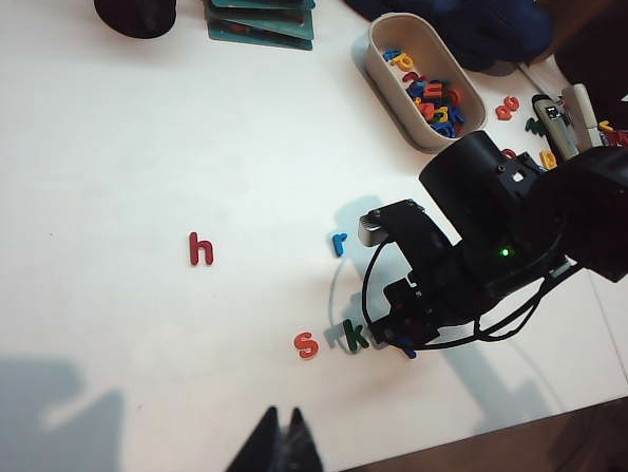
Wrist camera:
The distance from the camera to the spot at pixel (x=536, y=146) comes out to 0.693 m.
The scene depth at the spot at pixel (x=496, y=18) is 0.624 m.
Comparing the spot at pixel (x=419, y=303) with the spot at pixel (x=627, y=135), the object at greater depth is the spot at pixel (x=627, y=135).
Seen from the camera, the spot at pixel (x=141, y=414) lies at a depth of 0.398 m.
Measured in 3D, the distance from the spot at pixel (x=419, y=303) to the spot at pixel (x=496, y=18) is 0.434 m.
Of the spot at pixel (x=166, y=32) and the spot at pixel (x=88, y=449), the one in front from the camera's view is the spot at pixel (x=88, y=449).
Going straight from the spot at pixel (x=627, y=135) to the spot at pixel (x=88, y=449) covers 0.855 m.
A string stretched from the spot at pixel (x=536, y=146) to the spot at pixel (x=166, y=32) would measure 0.521 m.
